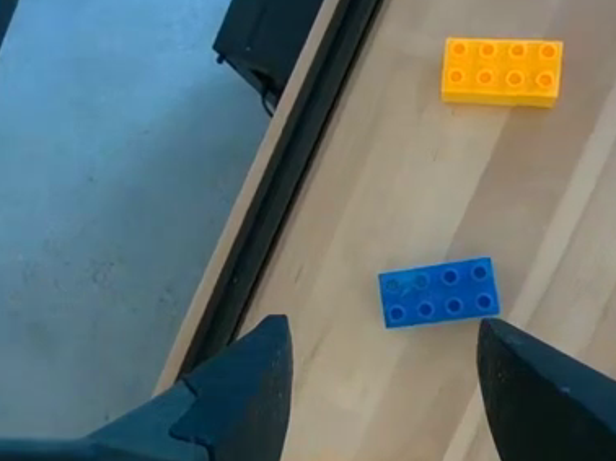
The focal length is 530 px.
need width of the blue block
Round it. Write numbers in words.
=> three centimetres
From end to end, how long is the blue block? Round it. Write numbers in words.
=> six centimetres
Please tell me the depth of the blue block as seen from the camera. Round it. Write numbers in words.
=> thirty centimetres
